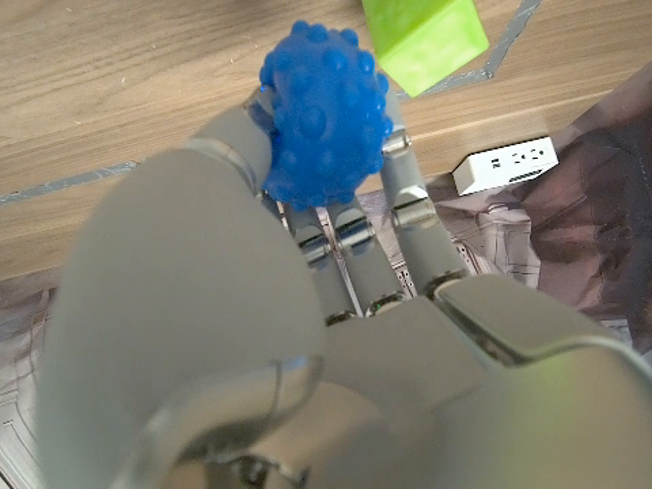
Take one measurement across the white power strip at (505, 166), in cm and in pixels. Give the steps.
Actual size: about 6.2 cm
Edge pixels: (501, 148), (509, 184)
Size in the image = sqrt((509 - 501)^2 + (184 - 148)^2) = 37 px
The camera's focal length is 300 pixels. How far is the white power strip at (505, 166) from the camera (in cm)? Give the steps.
Distance from the camera = focal length * actual size / size in the image = 300 * 6.2 / 37 = 50.3 cm
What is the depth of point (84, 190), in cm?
35.5
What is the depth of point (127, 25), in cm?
18.5
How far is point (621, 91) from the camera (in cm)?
52.3
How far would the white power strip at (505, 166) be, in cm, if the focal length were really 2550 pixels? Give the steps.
Distance from the camera = focal length * actual size / size in the image = 2550 * 6.2 / 37 = 427.3 cm
